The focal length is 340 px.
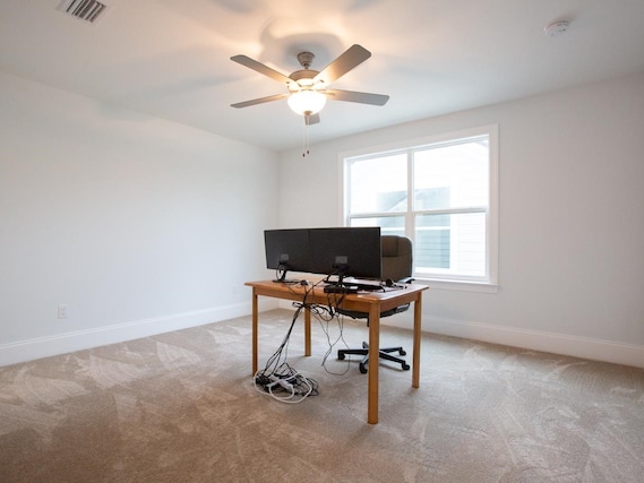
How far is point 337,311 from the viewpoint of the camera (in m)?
2.55

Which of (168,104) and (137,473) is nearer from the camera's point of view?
(137,473)

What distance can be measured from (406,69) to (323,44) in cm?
76

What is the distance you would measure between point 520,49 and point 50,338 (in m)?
4.51

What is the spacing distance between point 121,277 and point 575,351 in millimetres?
4431

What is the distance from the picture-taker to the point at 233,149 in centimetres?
464

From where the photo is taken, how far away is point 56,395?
2269mm

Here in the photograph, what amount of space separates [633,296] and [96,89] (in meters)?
5.02

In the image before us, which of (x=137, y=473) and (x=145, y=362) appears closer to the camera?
(x=137, y=473)

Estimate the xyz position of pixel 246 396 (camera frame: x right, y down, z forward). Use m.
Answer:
(-0.50, 1.03, 2.25)

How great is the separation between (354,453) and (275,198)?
4.10 metres

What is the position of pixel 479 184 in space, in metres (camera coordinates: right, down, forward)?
(1.68, -0.61, 3.61)

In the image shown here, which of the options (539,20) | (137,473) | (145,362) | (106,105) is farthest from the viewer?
(106,105)

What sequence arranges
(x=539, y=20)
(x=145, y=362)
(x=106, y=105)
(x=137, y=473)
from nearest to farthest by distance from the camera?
(x=137, y=473), (x=539, y=20), (x=145, y=362), (x=106, y=105)

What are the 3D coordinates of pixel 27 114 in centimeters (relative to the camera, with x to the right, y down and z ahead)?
(-254, -109, 293)

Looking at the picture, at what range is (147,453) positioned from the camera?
1.65 metres

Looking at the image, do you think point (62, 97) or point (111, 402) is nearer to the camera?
point (111, 402)

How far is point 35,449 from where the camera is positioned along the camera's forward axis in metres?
1.68

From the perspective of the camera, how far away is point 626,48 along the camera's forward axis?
2.39 m

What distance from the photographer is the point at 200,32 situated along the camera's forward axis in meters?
2.25

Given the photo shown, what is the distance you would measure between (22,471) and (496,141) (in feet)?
13.7

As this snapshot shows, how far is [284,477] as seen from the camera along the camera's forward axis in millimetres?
1479

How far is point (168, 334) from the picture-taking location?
3.76 metres
